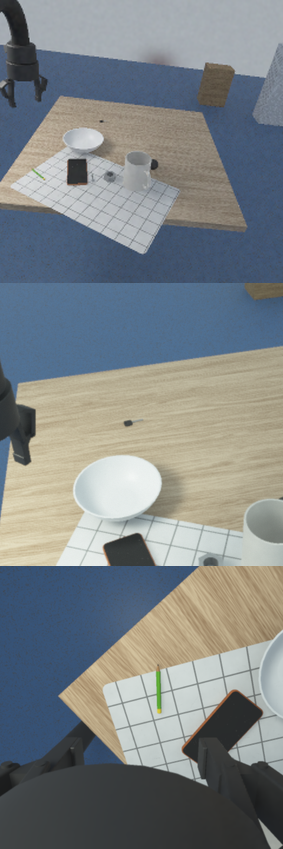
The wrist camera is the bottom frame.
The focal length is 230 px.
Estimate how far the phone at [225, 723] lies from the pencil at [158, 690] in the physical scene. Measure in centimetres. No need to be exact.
13 centimetres

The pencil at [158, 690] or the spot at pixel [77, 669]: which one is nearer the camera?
the pencil at [158, 690]

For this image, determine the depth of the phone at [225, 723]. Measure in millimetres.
404 millimetres

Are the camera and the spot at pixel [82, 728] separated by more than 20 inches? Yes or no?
yes

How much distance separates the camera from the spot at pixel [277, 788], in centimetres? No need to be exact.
9 centimetres

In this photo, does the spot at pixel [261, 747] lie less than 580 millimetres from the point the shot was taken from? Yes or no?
yes

